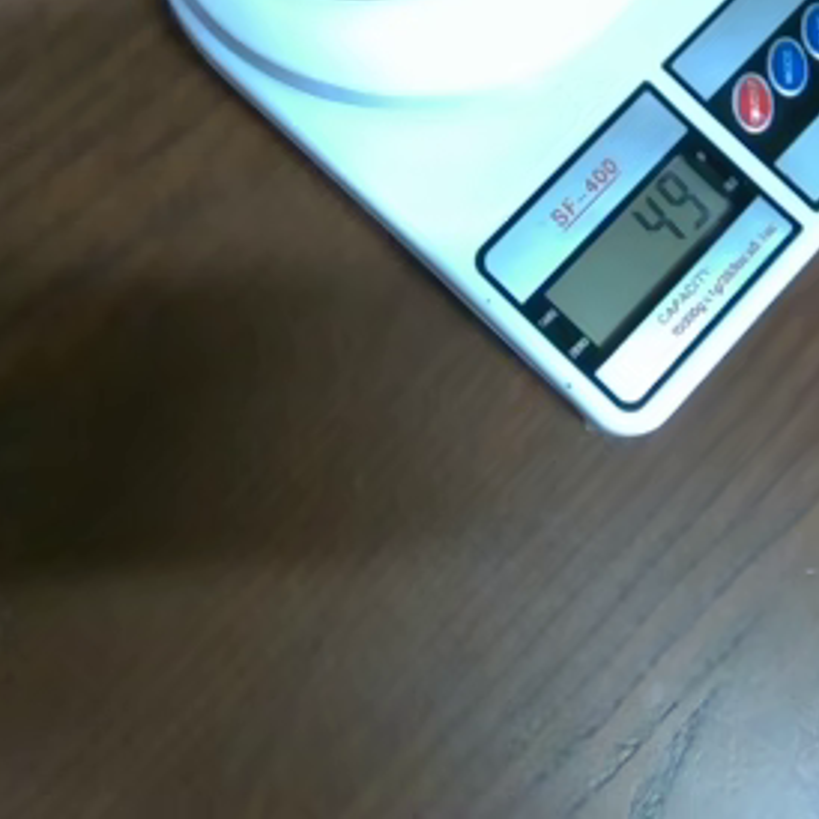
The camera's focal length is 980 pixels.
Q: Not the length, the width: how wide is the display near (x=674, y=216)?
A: 1.9 cm.
